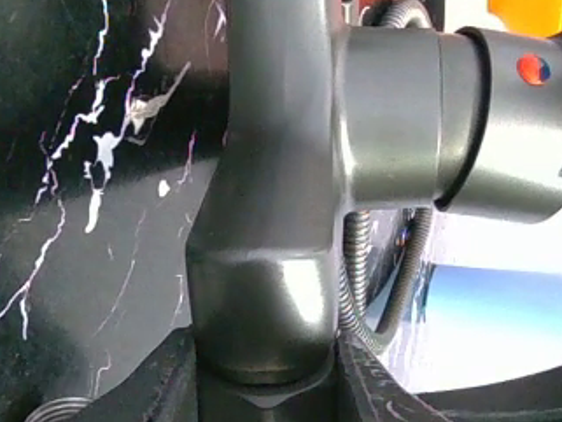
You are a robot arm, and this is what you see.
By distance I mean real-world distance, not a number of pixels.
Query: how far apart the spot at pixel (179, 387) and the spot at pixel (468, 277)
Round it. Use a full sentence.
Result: As the crow flies, the spot at pixel (179, 387) to the spot at pixel (468, 277) is 58 cm.
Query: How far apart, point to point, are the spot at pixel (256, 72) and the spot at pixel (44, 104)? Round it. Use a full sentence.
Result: The straight-line distance between the spot at pixel (256, 72) and the spot at pixel (44, 104) is 5 cm.
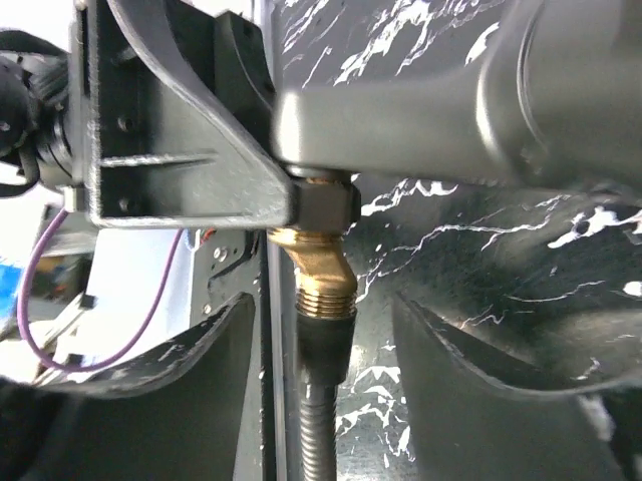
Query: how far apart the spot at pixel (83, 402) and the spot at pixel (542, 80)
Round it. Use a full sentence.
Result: As the crow flies, the spot at pixel (83, 402) to the spot at pixel (542, 80) is 10 cm.
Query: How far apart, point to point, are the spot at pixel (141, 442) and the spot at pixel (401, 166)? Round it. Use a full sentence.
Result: The straight-line distance between the spot at pixel (141, 442) and the spot at pixel (401, 166) is 8 cm.
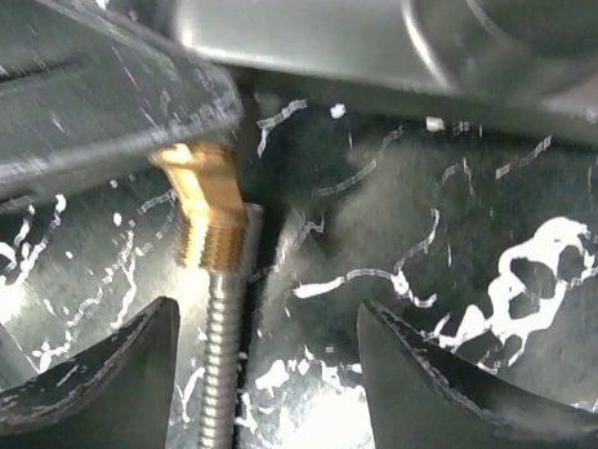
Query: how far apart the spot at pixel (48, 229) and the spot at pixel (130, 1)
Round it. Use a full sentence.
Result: As the crow flies, the spot at pixel (48, 229) to the spot at pixel (130, 1) is 11 cm.
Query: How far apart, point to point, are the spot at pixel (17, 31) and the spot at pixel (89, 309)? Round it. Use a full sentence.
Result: The straight-line distance between the spot at pixel (17, 31) and the spot at pixel (89, 309) is 14 cm.
